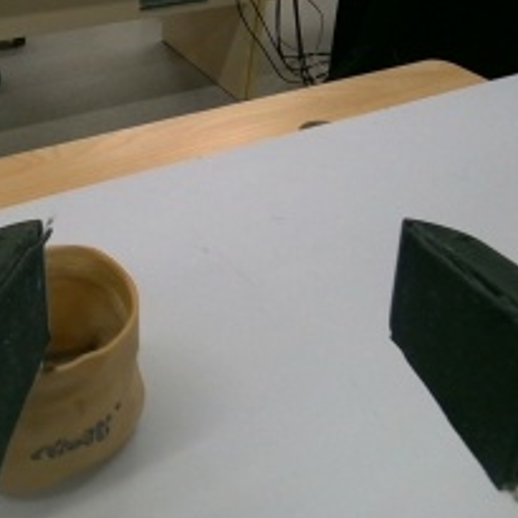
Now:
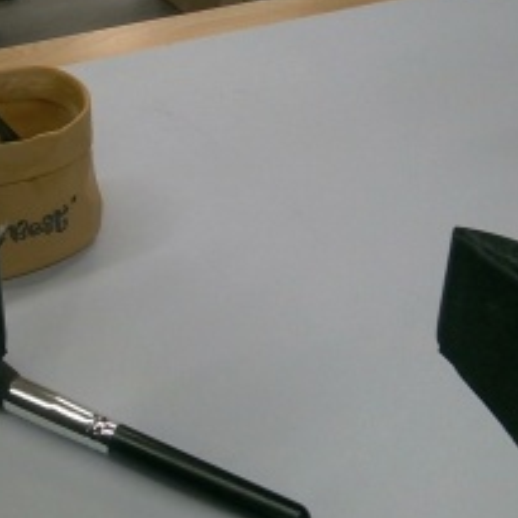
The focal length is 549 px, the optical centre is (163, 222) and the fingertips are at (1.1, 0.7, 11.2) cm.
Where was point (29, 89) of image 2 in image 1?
[65, 269]
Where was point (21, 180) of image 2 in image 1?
[65, 404]
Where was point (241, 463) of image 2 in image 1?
out of view
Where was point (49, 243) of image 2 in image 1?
[87, 452]
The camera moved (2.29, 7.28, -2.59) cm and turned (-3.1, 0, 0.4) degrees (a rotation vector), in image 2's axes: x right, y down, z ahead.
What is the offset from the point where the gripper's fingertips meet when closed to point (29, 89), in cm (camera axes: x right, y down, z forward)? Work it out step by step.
Match in image 1: (65, 269)
Lens distortion: small
Without the rotation = (65, 269) rotated by (3.1, 0, -0.4) degrees = (66, 240)
Disparity in y = 240 - 89 = 151 px
Pixels from centre = 240 - 222 = 18 px
Depth = (focal length * move down - pixels from centre * move ahead) / disparity = (549 * 7.28 - 18 * (-2.59)) / 151 = (3996.72 - (-46.62)) / 151 = 4043.34 / 151 = 26.8 cm
Right of the camera = (x - centre x) * depth / focal length = (29 - 163) * 26.8 / 549 = -6.5 cm
Down from the camera = (y - centre y) * depth / focal length = (89 - 222) * 26.8 / 549 = -6.5 cm
Offset = (right, down, depth) - fingertips = (-6.5, -6.5, 26.8) - (1.1, 0.7, 11.2) = (-7.6, -7.2, 15.6) cm
Would closing now pinch that exact spot? no
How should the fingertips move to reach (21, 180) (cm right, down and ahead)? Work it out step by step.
Match in image 1: (65, 404)
Lens distortion: small
Without the rotation = (65, 404) rotated by (3.1, 0, -0.4) degrees = (68, 372)
Disparity in y = 372 - 180 = 192 px
Pixels from centre = 372 - 222 = 150 px
Depth = (focal length * move down - pixels from centre * move ahead) / disparity = (549 * 7.28 - 150 * (-2.59)) / 192 = (3996.72 - (-388.5)) / 192 = 4385.22 / 192 = 22.8 cm
Right of the camera = (x - centre x) * depth / focal length = (21 - 163) * 22.8 / 549 = -5.9 cm
Down from the camera = (y - centre y) * depth / focal length = (180 - 222) * 22.8 / 549 = -1.7 cm
Offset = (right, down, depth) - fingertips = (-5.9, -1.7, 22.8) - (1.1, 0.7, 11.2) = (-7.0, -2.4, 11.6) cm
Would closing now pinch that exact spot? no
